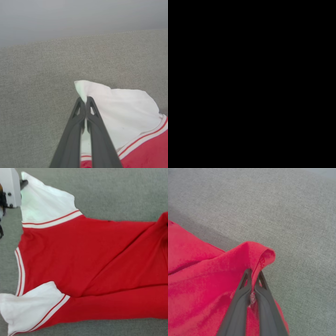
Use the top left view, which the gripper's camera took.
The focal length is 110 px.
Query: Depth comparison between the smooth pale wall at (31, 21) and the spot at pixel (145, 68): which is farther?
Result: The farther one is the smooth pale wall at (31, 21).
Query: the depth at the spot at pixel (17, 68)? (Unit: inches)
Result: Estimated at 8.7 inches.
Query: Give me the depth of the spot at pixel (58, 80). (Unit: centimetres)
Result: It's roughly 22.3 centimetres from the lens.
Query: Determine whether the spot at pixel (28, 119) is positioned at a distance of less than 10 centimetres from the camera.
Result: no
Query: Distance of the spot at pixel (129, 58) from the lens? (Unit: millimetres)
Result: 266 millimetres from the camera.
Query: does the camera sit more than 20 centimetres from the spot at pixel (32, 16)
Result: yes
